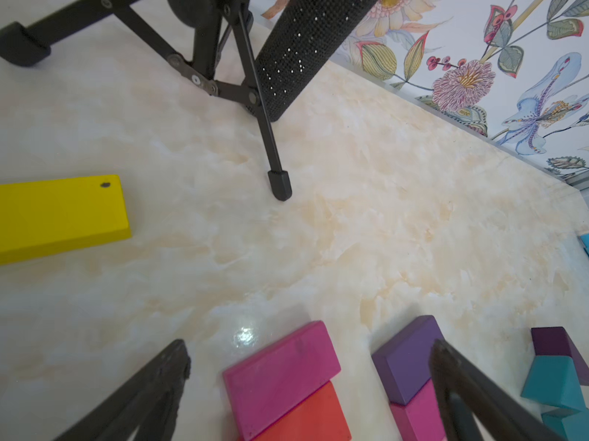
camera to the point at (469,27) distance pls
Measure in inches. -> 11.2 inches.
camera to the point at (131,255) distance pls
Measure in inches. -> 5.4 inches.
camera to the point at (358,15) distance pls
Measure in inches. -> 5.3 inches.
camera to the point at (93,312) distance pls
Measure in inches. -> 4.9 inches.
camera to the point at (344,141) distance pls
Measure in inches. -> 9.5 inches.
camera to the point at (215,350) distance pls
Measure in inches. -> 5.4 inches.
